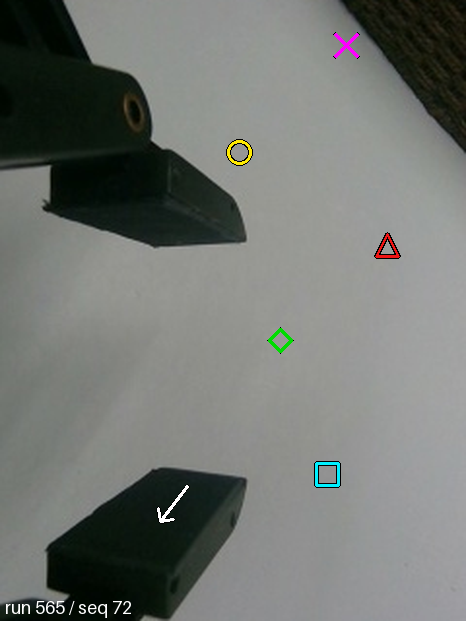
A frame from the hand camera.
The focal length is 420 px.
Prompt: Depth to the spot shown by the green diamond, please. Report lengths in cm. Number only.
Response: 22.0

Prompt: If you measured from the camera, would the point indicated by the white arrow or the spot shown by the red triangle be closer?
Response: point indicated by the white arrow

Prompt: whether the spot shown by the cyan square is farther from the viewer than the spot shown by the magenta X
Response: No

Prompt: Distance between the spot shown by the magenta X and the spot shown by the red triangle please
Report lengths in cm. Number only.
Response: 15.7

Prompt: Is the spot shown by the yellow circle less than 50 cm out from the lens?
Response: Yes

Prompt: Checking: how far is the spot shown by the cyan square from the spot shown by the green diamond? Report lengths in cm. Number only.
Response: 7.2

